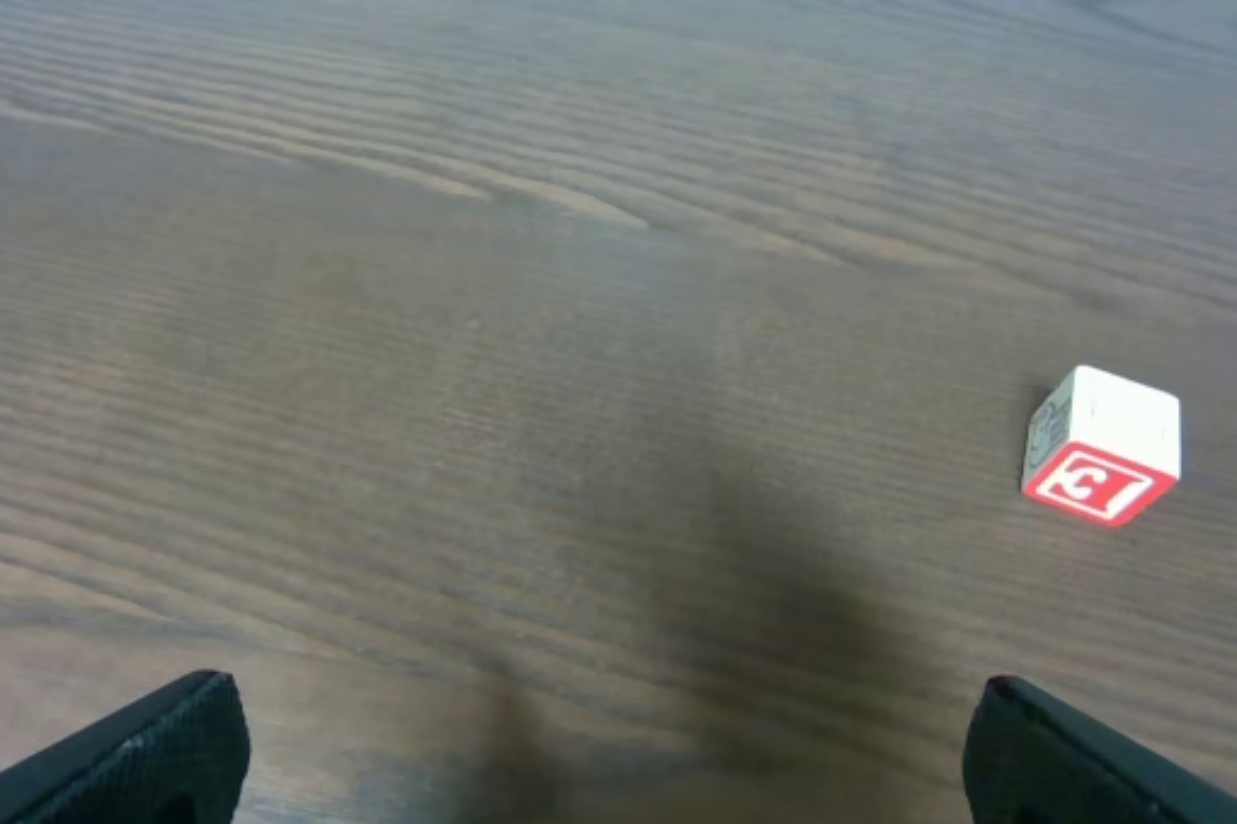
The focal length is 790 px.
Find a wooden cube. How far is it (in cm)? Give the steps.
Location: (1104, 439)
Edge pixels: (1082, 517), (1127, 382)
Span in the image = sqrt((1127 - 1082)^2 + (517 - 382)^2) = 142 px
Physical span: about 4.2 cm
Depth = focal length * physical span / span in the image = 790 * 4.2 / 142 = 23.4 cm
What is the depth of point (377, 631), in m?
0.203
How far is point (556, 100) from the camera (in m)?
0.342
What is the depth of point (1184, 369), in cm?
27.4
